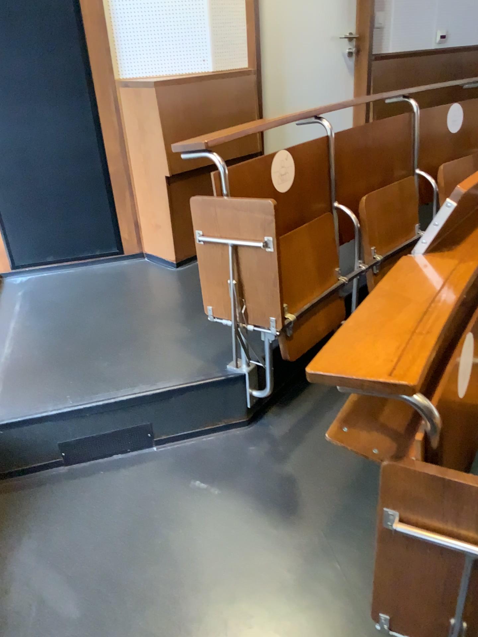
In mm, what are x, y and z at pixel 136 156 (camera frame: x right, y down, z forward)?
(-502, -770, 2625)

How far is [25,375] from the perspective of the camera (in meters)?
1.90

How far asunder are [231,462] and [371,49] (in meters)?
2.80

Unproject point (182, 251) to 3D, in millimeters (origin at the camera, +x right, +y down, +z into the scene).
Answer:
(-294, -315, 2760)

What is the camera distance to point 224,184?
1.77m

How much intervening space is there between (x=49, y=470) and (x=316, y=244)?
1222 millimetres

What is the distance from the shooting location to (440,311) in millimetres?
996

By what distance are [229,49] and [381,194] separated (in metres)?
1.10

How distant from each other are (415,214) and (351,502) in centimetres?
143

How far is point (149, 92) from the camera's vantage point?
2.45m

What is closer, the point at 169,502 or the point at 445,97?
the point at 169,502

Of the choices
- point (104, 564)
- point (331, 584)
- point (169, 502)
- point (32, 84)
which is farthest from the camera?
point (32, 84)

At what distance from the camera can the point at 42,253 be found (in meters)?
2.76

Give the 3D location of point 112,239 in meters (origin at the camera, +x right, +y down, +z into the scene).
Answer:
(-0.67, -0.39, 2.83)

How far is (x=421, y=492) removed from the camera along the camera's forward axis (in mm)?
840

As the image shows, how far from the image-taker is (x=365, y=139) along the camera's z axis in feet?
7.50

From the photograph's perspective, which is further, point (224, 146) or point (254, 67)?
point (254, 67)

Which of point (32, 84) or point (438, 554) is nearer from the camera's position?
point (438, 554)

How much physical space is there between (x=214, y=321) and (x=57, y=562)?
93 cm

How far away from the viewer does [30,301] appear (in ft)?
8.16

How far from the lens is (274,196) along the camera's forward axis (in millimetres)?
1854

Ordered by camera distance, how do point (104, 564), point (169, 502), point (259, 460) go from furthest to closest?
point (259, 460), point (169, 502), point (104, 564)

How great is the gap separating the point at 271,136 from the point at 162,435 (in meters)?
1.41
